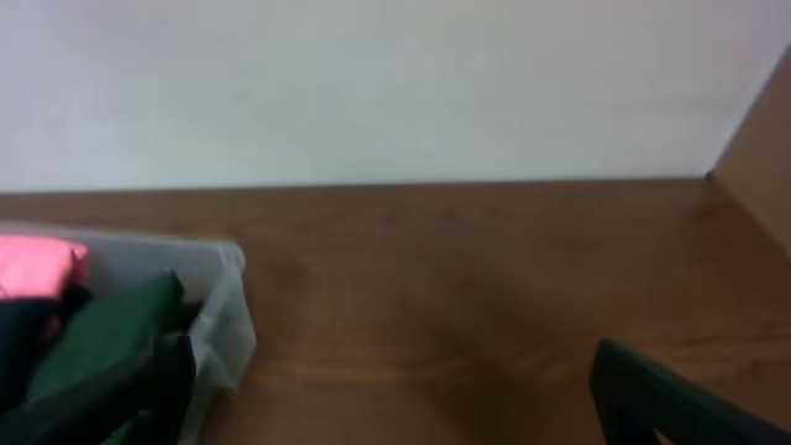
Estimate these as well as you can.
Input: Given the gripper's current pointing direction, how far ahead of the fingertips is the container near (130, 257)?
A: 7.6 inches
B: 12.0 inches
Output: B
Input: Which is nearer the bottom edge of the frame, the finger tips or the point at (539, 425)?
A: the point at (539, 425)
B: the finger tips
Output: A
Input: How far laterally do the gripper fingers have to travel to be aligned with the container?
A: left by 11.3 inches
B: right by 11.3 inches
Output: A
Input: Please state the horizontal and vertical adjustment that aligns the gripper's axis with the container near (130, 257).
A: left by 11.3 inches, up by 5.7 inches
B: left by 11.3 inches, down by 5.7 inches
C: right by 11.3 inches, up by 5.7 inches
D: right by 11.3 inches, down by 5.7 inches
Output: B
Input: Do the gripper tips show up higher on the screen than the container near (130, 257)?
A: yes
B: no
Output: B
